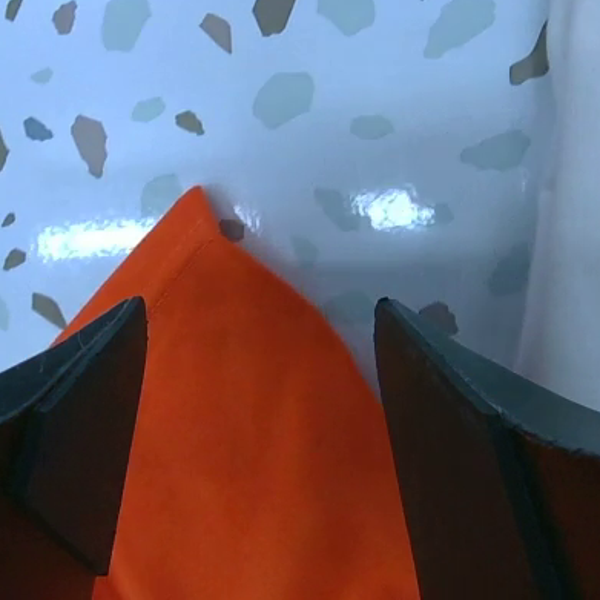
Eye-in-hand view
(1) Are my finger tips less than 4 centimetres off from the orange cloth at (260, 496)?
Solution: no
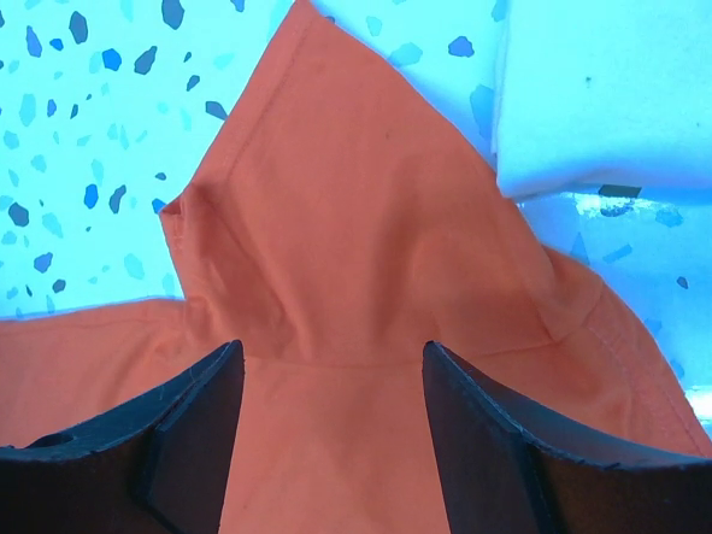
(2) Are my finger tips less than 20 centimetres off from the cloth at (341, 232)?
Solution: yes
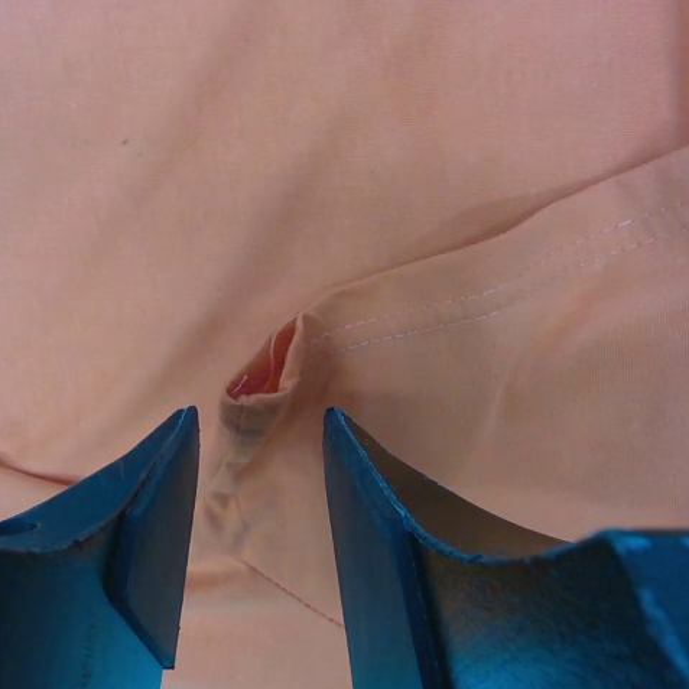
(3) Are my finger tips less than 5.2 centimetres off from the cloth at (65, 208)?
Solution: no
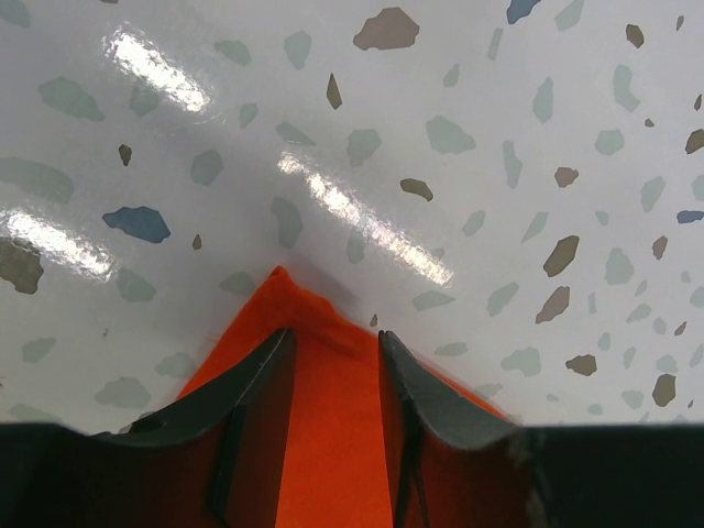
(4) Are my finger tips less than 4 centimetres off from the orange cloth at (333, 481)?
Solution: no
